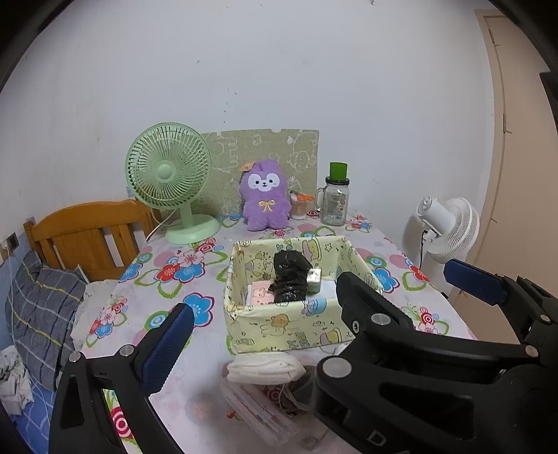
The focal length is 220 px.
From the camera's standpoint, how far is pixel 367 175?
0.72 m

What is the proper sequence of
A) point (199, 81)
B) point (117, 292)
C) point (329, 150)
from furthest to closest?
point (329, 150) → point (199, 81) → point (117, 292)

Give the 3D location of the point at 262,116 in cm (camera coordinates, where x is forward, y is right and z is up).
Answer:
(58.0, -5.8, 39.5)

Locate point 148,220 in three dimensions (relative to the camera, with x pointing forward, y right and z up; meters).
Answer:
(0.636, -0.457, 0.081)

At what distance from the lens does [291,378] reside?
0.19m

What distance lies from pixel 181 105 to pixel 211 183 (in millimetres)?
285

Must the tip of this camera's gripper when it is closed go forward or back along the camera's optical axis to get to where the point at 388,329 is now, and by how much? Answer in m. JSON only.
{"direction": "back", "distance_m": 0.071}

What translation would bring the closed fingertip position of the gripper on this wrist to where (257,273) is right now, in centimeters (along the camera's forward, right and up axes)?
(24.3, -4.1, -1.6)

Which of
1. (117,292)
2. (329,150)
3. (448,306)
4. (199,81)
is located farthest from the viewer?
(329,150)

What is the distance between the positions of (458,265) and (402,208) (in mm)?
806

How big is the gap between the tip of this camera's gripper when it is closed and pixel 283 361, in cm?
10.3

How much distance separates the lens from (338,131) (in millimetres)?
629

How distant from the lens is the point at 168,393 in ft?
0.66

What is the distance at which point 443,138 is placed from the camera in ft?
2.17

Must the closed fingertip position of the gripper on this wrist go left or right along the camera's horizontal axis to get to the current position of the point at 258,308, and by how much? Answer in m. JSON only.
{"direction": "left", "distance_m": 0.023}

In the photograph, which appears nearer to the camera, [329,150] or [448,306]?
[448,306]

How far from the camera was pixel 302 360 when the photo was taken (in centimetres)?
26.1

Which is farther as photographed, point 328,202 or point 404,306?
point 328,202

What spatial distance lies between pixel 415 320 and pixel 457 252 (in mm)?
513

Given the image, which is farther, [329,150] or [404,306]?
[329,150]

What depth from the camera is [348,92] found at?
1.847ft

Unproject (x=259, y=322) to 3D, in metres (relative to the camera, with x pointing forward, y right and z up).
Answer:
(0.229, -0.024, -0.088)

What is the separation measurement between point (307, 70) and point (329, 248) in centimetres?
58.1

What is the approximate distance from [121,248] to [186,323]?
2.682 ft

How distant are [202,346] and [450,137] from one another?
1.16 metres

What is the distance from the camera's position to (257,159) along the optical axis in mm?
646

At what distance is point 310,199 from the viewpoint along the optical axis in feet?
2.00
